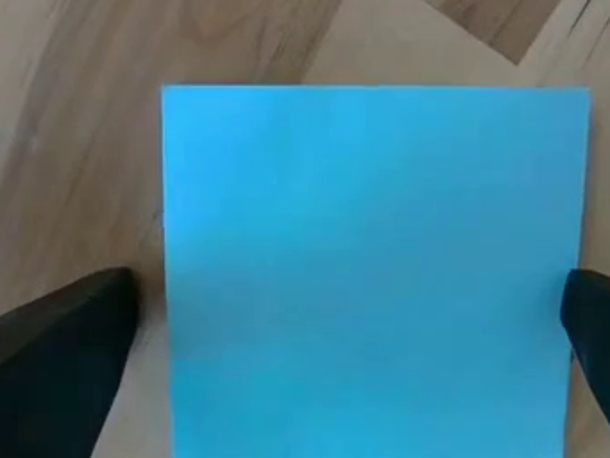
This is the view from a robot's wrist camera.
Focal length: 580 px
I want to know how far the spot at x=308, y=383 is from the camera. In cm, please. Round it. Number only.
11
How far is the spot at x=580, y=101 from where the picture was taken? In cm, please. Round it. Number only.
10
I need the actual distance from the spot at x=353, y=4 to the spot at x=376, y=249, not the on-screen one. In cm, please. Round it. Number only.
4
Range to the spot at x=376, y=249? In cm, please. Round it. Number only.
10
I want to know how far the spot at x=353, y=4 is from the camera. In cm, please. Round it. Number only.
10
